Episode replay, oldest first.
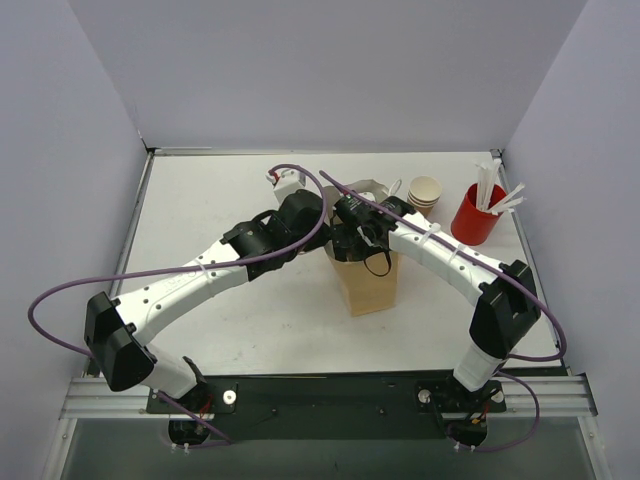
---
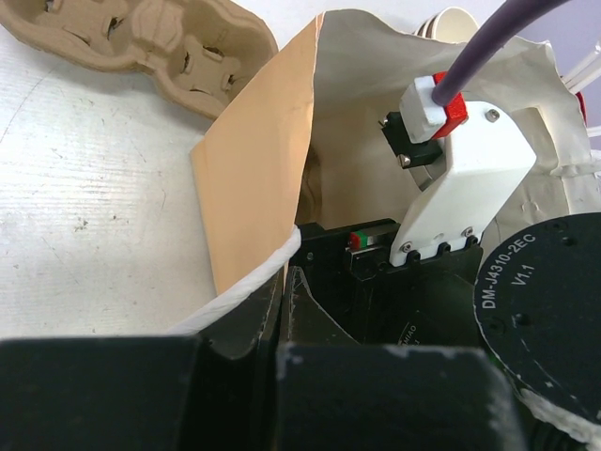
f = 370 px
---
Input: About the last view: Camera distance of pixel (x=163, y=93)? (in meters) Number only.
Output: 0.303
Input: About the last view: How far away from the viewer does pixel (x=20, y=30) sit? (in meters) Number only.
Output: 0.249
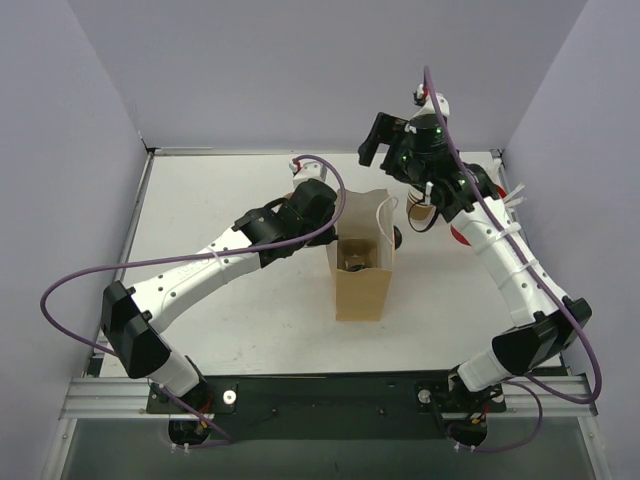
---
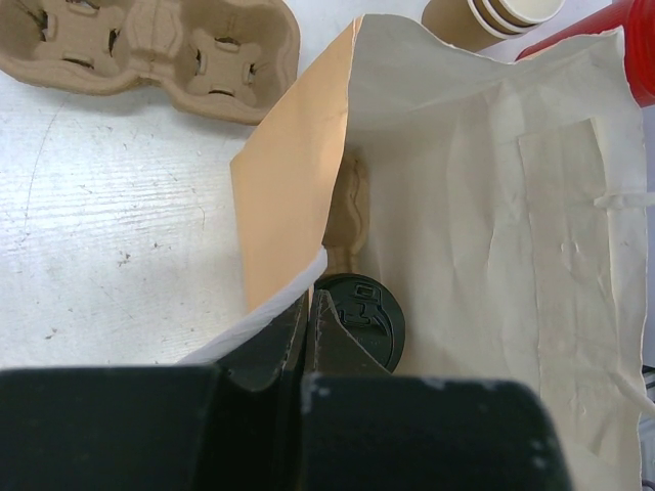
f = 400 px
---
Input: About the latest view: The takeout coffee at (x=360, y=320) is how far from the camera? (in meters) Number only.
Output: 0.289
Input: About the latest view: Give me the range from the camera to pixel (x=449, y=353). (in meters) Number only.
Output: 0.266
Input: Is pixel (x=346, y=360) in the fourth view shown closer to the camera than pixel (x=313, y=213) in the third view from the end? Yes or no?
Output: yes
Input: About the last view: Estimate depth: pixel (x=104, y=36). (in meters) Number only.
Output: 0.303
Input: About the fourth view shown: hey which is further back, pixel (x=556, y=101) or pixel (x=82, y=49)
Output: pixel (x=82, y=49)
